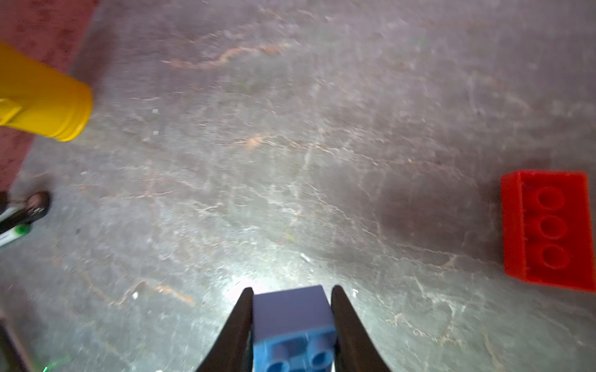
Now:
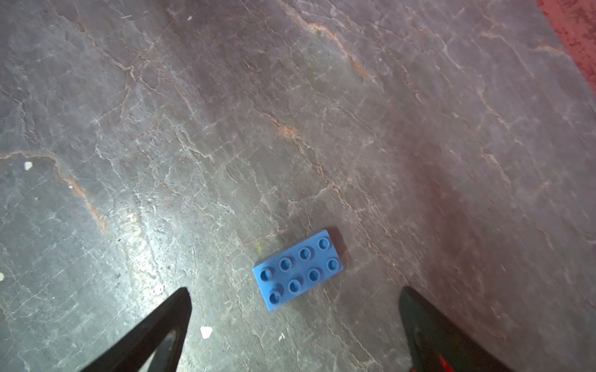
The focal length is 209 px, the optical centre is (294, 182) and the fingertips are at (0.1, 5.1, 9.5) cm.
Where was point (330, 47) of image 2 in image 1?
[242, 58]
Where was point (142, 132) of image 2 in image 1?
[175, 224]
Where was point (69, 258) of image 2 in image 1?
[185, 335]
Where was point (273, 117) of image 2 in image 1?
[239, 140]
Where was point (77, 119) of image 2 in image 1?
[141, 247]
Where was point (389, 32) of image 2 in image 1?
[274, 2]
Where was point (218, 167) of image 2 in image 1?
[228, 206]
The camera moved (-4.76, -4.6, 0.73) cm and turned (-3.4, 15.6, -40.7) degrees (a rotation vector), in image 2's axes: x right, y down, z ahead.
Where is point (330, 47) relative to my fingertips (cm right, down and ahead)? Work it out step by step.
Same point in image 1: (242, 58)
Lens distortion: small, but non-square pixels can throw off triangulation
Depth by eye ≈ 21.4 cm
Right of the camera ≈ 3.7 cm
Down from the camera ≈ -12.8 cm
From the fingertips = (right, down, depth) - fingertips = (3.7, -12.8, 21.4) - (0.1, 5.1, 9.5) = (3.6, -17.9, 11.9) cm
Is that point where the fingertips would close? no
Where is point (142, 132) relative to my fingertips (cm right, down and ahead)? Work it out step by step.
Same point in image 1: (175, 224)
Lens distortion: small
With the camera's turn undone = (175, 224) rotated by (3.4, -15.6, 40.7) degrees = (94, 90)
Shift in x = 94 - 142 = -48 px
Pixels from centre = 94 - 294 = -200 px
Depth = (focal length * move right - pixels from centre * move ahead) / shift = (209 * (-4.76) - (-200) * 0.73) / (-48) = (-994.84 - (-146)) / (-48) = -848.84 / (-48) = 17.7 cm
Right of the camera ≈ -12.8 cm
Down from the camera ≈ -3.9 cm
From the fingertips = (right, down, depth) - fingertips = (-12.8, -3.9, 17.7) - (0.1, 5.1, 9.5) = (-12.9, -9.0, 8.2) cm
Is that point where the fingertips would close? no
